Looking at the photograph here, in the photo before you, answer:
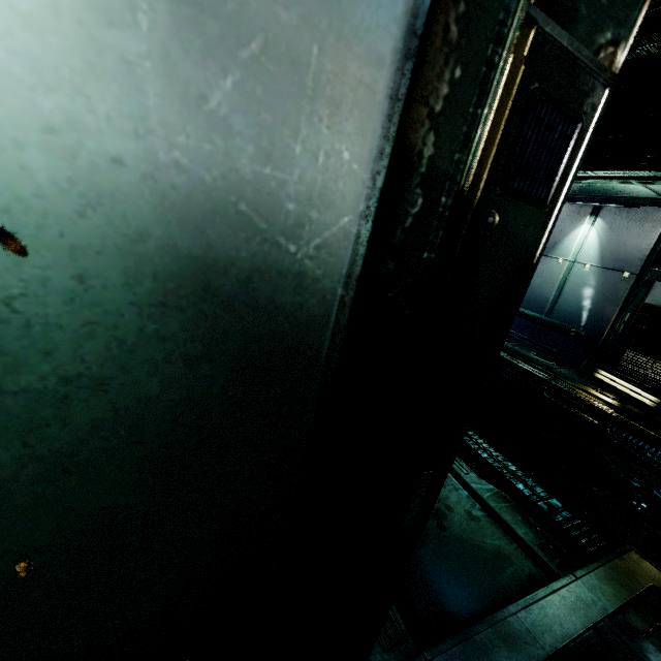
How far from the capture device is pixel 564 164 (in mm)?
704

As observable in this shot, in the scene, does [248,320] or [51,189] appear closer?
[51,189]

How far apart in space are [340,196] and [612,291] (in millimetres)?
11668

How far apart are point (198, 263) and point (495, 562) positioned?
3.36m

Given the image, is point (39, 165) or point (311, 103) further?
point (311, 103)

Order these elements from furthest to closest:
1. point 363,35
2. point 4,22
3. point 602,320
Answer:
1. point 602,320
2. point 363,35
3. point 4,22

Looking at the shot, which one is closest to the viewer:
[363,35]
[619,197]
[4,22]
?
[4,22]

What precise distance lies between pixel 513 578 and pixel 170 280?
339cm

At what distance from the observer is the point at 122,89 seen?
1.24 ft

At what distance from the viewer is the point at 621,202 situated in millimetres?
8695

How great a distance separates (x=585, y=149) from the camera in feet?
2.33

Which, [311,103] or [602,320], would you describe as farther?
[602,320]

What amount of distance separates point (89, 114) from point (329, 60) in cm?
31

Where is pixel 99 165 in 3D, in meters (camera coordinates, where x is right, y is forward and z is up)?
(-0.28, 0.39, 0.20)

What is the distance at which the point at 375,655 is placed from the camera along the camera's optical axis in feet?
6.23

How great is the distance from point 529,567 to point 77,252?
3670 millimetres

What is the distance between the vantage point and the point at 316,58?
1.45ft

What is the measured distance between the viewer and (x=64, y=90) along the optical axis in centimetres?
36

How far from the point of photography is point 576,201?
9.70m

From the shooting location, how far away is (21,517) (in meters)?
0.52

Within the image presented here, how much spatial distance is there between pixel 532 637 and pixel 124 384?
2.97 metres

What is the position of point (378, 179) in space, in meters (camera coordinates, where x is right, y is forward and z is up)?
(0.08, 0.54, 0.25)

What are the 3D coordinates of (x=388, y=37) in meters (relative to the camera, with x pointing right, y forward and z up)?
(0.08, 0.47, 0.42)
